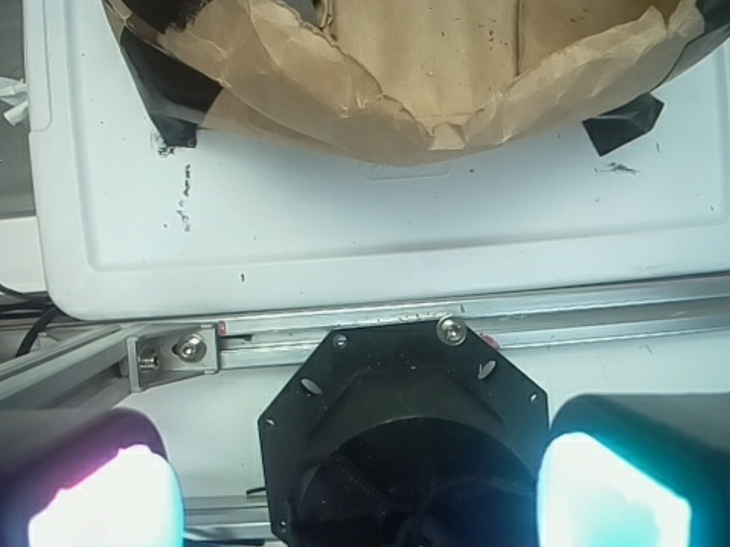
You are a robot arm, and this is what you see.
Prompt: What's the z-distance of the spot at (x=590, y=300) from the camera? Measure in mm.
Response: 294 millimetres

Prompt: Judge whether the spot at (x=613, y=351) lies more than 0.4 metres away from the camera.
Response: no

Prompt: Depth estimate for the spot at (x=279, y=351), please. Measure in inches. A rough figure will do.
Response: 12 inches

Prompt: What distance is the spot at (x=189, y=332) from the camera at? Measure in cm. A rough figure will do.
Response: 29 centimetres

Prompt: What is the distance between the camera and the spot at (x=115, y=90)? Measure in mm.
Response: 290 millimetres

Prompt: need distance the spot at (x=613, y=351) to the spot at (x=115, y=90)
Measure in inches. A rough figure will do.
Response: 13 inches

